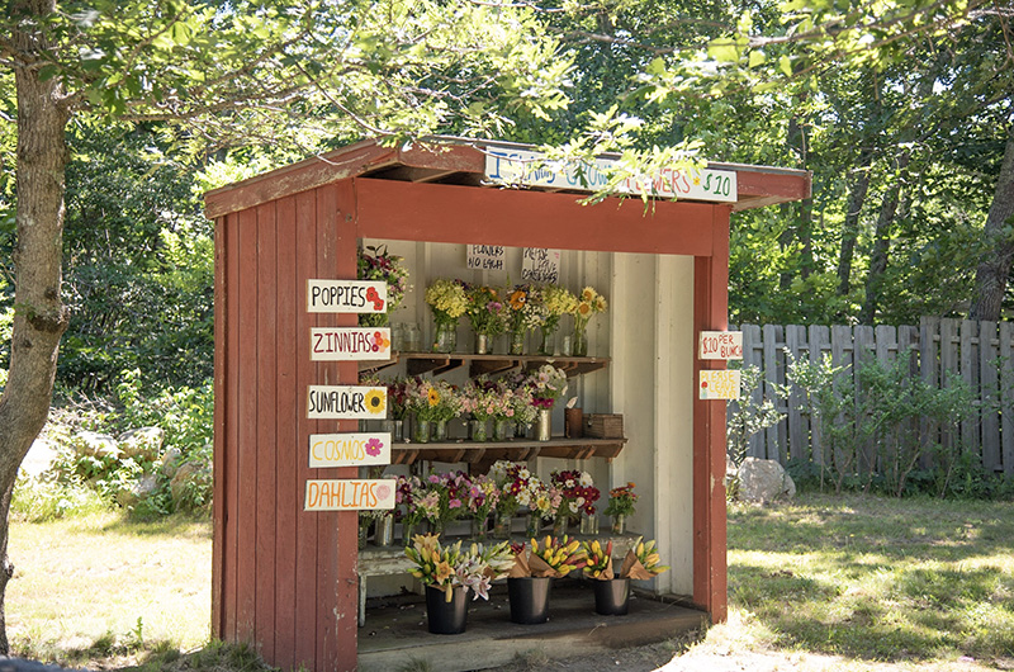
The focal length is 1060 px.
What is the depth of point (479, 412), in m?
6.297
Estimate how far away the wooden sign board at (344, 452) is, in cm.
497.3
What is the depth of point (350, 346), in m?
4.988
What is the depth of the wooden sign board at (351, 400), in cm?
497.7
